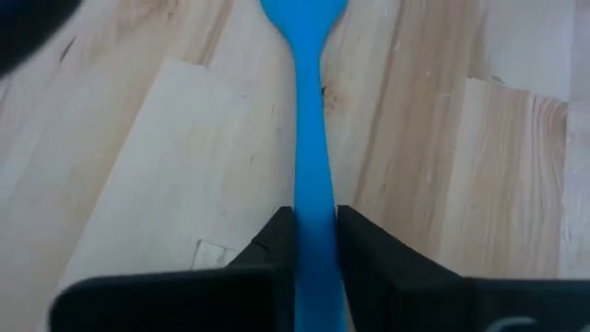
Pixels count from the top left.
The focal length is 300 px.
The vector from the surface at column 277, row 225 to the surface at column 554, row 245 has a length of 96 mm.
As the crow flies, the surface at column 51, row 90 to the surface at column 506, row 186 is 178 mm.
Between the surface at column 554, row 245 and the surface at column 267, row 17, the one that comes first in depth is the surface at column 554, row 245.
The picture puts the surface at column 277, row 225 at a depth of 88 mm.
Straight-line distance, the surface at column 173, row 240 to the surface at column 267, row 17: 94 mm.
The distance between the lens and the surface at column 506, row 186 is 106 mm.
